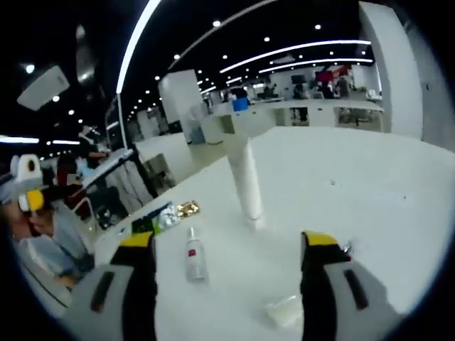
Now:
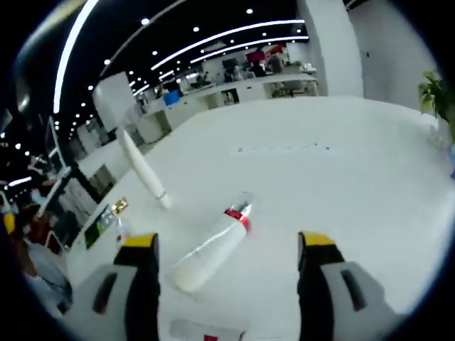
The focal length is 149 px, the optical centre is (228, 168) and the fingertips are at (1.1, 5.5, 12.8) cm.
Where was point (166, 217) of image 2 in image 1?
[249, 238]
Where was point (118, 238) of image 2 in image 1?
[191, 252]
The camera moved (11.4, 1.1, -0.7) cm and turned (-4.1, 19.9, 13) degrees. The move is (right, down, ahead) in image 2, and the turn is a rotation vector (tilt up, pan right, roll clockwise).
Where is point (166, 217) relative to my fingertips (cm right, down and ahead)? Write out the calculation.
Match in image 1: (249, 238)
Lens distortion: too large to triangulate
Estimated depth ≈ 27.4 cm
Right of the camera ≈ -12.7 cm
Down from the camera ≈ 10.0 cm
Offset = (right, down, depth) − fingertips = (-12.7, 10.0, 27.4) − (1.1, 5.5, 12.8) = (-13.8, 4.5, 14.6) cm
Would closing now pinch that exact spot? no
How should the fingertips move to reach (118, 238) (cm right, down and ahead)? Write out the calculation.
Match in image 1: (191, 252)
Lens distortion: too large to triangulate
Estimated depth ≈ 21.5 cm
Right of the camera ≈ -22.2 cm
Down from the camera ≈ 14.1 cm
Offset = (right, down, depth) − fingertips = (-22.2, 14.1, 21.5) − (1.1, 5.5, 12.8) = (-23.3, 8.6, 8.7) cm
Would closing now pinch that exact spot? no
